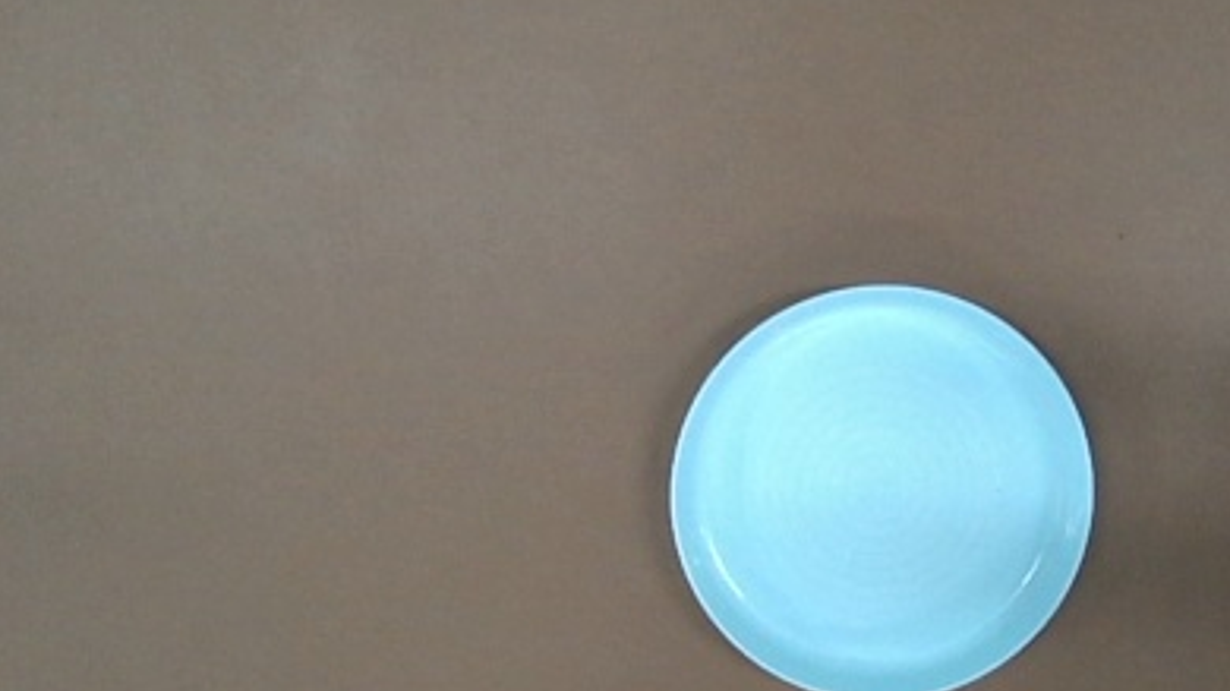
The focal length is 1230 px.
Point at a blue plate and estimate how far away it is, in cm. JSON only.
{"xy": [875, 493], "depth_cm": 55.0}
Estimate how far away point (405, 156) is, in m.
0.536
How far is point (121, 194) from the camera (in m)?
0.534
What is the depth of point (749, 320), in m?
0.547
